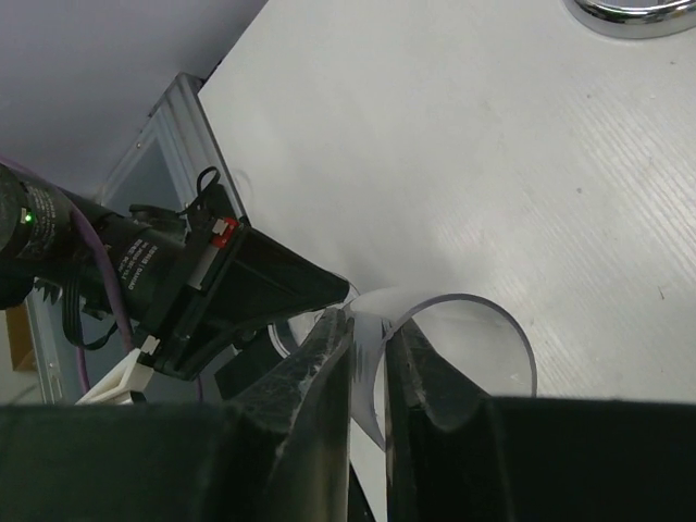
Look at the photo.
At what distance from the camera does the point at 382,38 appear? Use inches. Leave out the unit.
18
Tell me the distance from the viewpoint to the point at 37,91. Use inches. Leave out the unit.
24
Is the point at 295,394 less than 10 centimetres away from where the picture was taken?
yes
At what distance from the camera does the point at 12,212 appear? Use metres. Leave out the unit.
0.23
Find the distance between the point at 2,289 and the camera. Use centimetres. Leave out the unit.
28
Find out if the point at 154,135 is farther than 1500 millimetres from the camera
no
